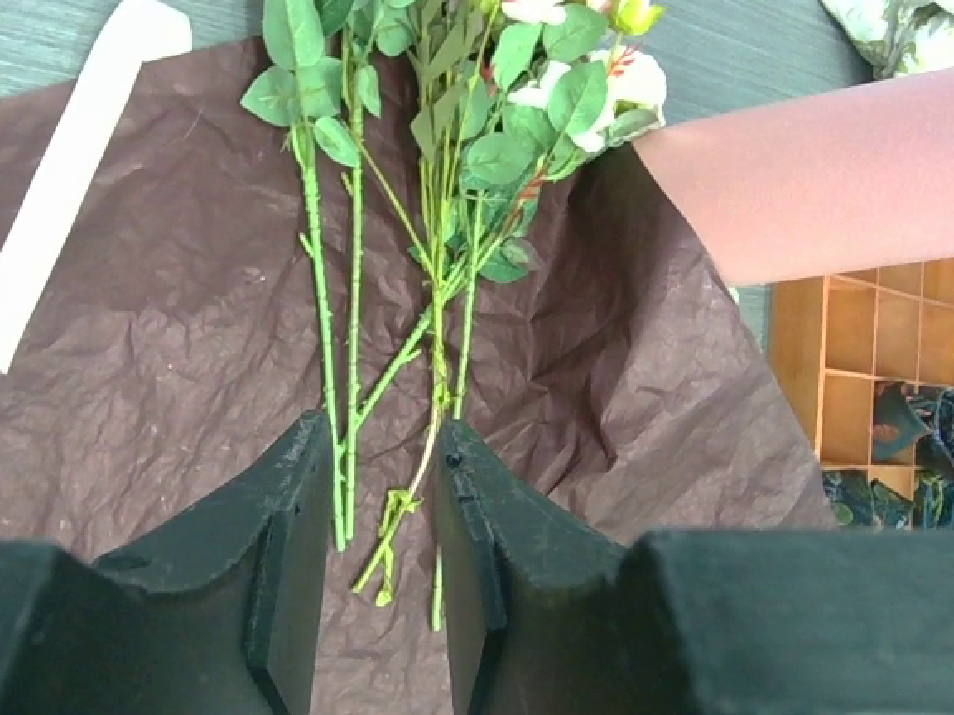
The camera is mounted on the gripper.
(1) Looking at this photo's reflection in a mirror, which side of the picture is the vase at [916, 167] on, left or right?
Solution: left
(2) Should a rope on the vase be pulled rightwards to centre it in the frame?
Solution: no
